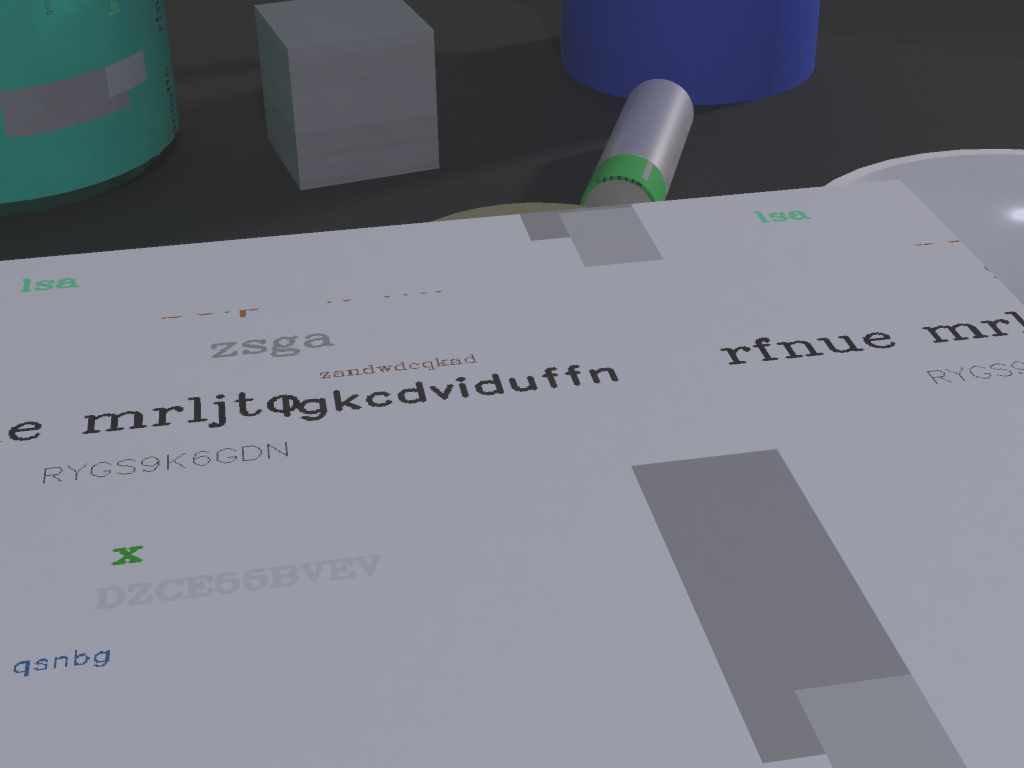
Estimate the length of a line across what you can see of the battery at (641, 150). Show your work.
Actual span ≈ 1.8 cm
Edge pixels: (610, 136), (676, 166)
Span in the image = √((676 - 610)² + (166 - 136)²) = 72 px
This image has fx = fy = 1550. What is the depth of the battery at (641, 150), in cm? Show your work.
Distance from the camera = focal length × actual span / span in the image = 1550 × 1.8 / 72 = 38.8 cm
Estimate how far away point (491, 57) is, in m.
0.478
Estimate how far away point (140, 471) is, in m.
0.179
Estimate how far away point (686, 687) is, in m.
0.146
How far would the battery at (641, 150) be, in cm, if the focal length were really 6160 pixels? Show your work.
Distance from the camera = focal length × actual span / span in the image = 6160 × 1.8 / 72 = 154.0 cm
